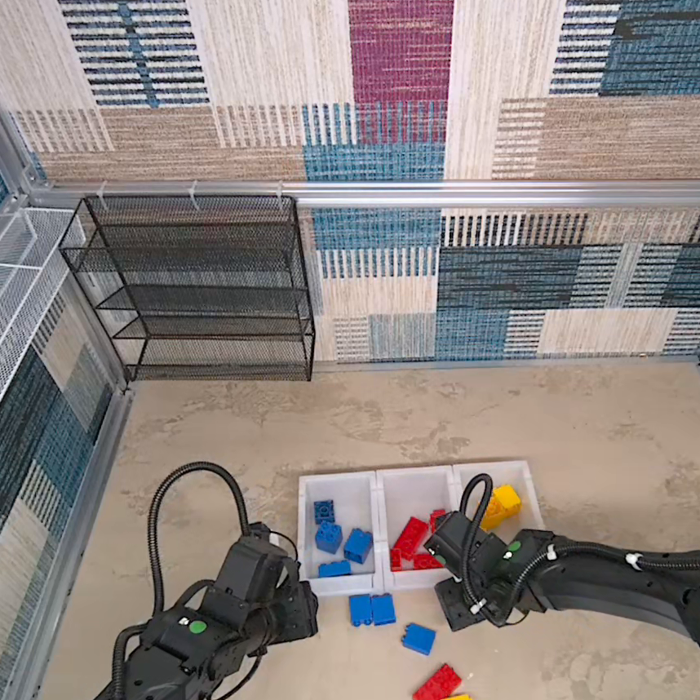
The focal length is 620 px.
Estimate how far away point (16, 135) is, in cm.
89.1
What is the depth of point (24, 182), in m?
0.918
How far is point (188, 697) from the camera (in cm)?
54.9
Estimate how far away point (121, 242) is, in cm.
103.6
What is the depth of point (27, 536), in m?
0.952
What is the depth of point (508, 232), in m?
1.048
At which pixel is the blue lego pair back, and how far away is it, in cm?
(376, 610), 90.3 cm
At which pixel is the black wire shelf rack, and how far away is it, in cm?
(186, 287), 111.4 cm
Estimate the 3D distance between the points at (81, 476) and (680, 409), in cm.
111.5
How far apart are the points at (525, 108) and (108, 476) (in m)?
0.898
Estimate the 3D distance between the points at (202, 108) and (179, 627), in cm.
69.9
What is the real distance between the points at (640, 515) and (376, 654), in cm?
48.2
